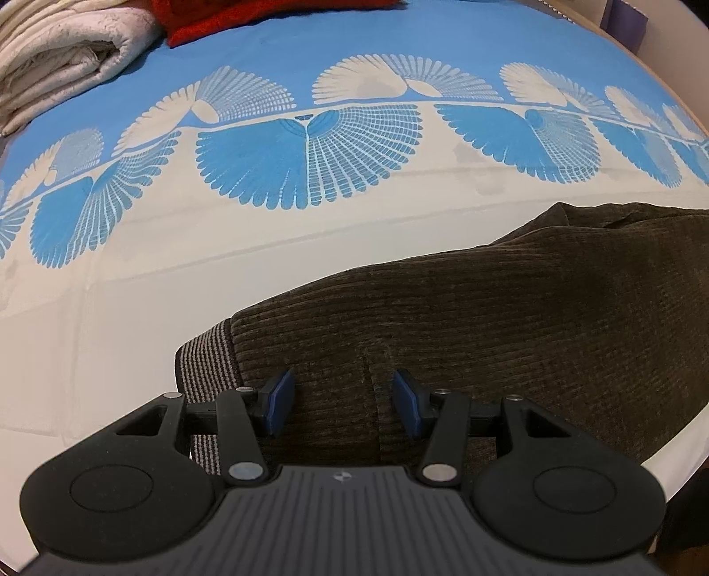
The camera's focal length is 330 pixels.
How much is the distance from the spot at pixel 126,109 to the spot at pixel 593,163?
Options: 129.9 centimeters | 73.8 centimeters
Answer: 73.8 centimeters
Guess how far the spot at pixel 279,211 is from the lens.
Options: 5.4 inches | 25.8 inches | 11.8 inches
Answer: 11.8 inches
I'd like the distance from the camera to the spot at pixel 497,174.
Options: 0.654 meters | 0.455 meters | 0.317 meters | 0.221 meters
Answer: 0.317 meters
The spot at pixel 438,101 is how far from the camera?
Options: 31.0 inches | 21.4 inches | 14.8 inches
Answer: 14.8 inches
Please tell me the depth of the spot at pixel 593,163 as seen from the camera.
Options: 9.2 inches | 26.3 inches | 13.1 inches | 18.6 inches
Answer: 13.1 inches
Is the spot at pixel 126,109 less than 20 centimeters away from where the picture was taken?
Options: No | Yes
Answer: No
